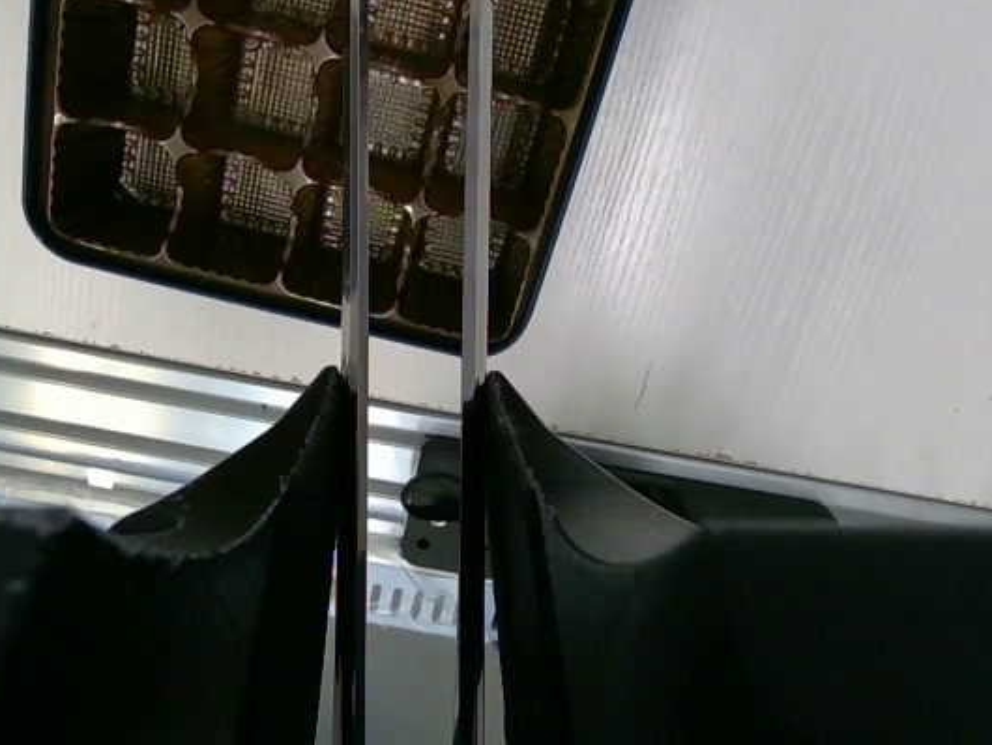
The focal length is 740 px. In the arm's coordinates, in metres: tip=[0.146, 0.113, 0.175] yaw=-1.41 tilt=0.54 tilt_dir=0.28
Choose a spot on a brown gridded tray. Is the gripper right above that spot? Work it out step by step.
Brown gridded tray: at (186, 141)
Going straight down, the gripper lands at: (448, 215)
Gap right in the picture ≈ -0.088 m
Gap up in the picture ≈ 0.033 m
Picture right, in the arm's axes = (cos(yaw), sin(yaw)) = (cos(-1.41), sin(-1.41)) = (0.160, -0.987)
Picture up, in the arm's axes = (-sin(yaw), cos(yaw)) = (0.987, 0.160)
Move = gap right × picture right + gap up × picture up = -0.088 × (0.160, -0.987) + 0.033 × (0.987, 0.160) = (0.018, 0.092) m
New position = tip + move = (0.146, 0.113) + (0.018, 0.092) = (0.164, 0.205) m
Distance to move = √(0.018² + 0.092²) = 0.094 m
Lined up (within 0.02 m)? 0.094 ≥ 0.02, so no
